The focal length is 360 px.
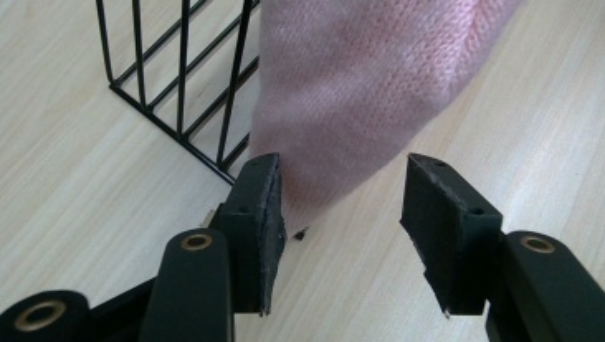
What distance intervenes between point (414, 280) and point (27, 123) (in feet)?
0.869

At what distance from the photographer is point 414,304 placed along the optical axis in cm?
20.4

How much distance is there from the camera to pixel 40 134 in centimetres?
23.6

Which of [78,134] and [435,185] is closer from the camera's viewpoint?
[435,185]

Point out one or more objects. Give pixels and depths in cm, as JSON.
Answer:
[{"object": "rack", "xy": [182, 61], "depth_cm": 17.9}, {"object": "cloth", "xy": [367, 68], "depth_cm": 9.6}]

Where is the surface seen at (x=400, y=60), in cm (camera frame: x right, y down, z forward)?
(2.5, -2.8, 8.9)

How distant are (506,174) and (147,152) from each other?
22.9cm

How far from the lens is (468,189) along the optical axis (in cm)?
8.3

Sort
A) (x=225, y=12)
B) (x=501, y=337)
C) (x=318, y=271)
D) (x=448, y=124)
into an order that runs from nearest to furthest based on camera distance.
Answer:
(x=501, y=337) → (x=318, y=271) → (x=448, y=124) → (x=225, y=12)

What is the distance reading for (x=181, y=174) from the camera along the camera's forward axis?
0.227 metres

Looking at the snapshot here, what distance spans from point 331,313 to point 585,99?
0.727 ft

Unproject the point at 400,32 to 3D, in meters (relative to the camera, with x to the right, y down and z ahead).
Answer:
(0.024, -0.034, 0.087)

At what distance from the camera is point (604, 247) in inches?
8.31

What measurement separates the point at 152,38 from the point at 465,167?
0.231m

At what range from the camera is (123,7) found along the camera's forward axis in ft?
0.857

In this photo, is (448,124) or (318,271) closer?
(318,271)

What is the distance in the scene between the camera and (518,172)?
8.81 inches

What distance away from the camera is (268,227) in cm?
8.1
